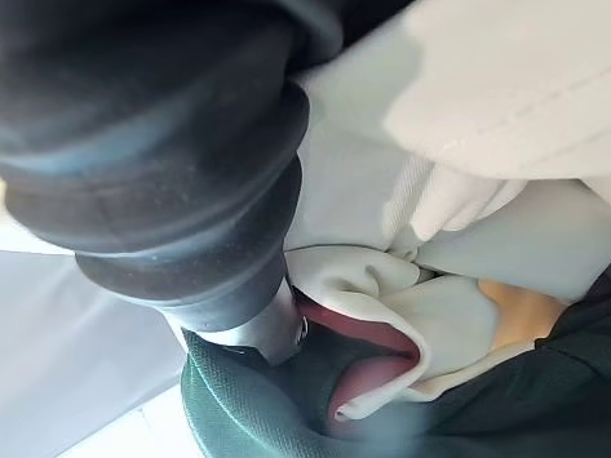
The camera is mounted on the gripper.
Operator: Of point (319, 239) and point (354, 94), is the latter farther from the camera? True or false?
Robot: false
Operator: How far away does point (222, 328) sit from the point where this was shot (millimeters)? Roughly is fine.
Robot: The depth is 77 mm.
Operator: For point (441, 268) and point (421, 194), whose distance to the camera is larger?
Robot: Point (441, 268) is more distant.
